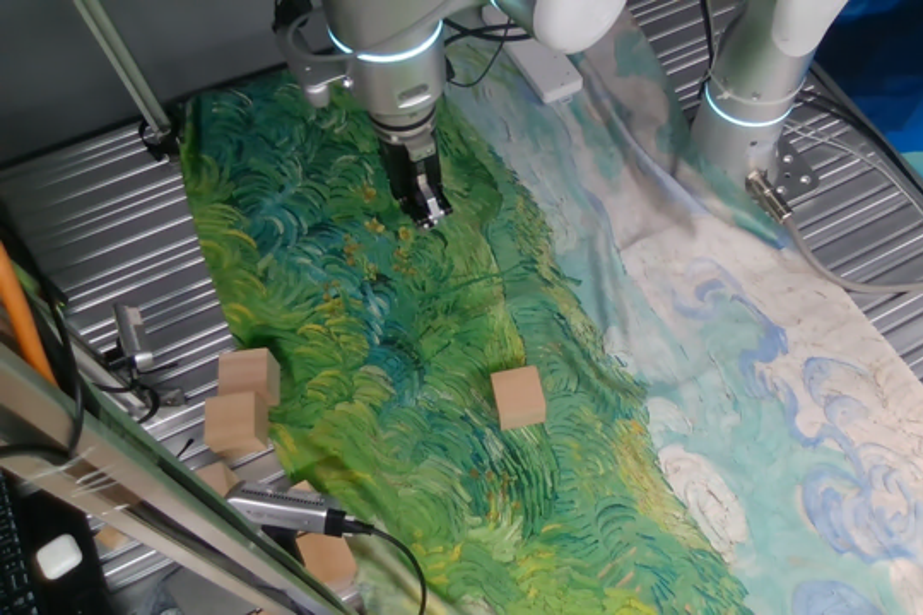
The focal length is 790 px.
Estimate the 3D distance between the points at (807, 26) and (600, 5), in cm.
39.6
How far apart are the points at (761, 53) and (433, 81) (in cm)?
45.1
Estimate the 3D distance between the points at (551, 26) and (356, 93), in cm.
21.0
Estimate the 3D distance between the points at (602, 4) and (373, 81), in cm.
21.6
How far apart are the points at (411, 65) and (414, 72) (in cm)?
0.7
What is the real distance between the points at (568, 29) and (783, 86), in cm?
48.4
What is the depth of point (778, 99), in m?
1.042
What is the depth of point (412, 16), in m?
0.656
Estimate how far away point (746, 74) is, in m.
1.008
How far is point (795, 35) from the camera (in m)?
0.932
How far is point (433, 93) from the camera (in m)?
0.747
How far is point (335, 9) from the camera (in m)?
0.647
